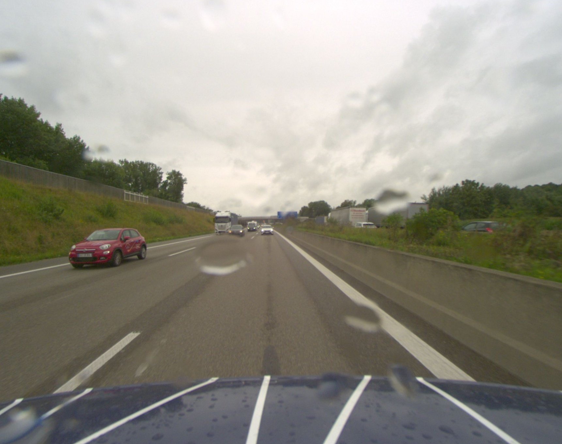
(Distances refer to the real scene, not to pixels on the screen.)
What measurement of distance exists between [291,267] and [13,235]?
2027 centimetres

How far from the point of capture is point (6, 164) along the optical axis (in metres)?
27.5

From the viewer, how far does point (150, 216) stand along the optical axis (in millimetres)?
44974

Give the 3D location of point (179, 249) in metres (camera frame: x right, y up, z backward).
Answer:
(-7.55, -2.01, -21.50)

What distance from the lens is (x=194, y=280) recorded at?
9027 millimetres

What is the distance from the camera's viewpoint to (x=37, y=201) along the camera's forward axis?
2695 centimetres

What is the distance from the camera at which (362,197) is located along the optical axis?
44222 mm

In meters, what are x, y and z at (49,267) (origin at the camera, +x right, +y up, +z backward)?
(-10.59, -2.09, -13.00)

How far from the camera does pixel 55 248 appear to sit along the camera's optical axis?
21.1m

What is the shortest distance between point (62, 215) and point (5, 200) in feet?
14.8

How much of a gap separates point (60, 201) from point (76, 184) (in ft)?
30.7

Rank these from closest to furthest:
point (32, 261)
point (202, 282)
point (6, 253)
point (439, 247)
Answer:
point (439, 247)
point (202, 282)
point (32, 261)
point (6, 253)

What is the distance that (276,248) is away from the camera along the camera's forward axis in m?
19.7

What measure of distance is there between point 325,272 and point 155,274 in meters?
5.98

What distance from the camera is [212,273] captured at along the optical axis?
10.4 meters

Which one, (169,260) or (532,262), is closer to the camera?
(532,262)

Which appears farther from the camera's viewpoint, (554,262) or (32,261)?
(32,261)

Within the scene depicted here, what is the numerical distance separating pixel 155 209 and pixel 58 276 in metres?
50.3

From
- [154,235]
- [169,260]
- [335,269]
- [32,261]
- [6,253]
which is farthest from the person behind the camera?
[154,235]

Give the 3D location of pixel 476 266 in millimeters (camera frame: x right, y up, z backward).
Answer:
(3248, -751, -5101)

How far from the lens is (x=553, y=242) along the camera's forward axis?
4813 mm

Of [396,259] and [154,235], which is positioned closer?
[396,259]

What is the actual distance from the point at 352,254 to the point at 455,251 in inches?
104
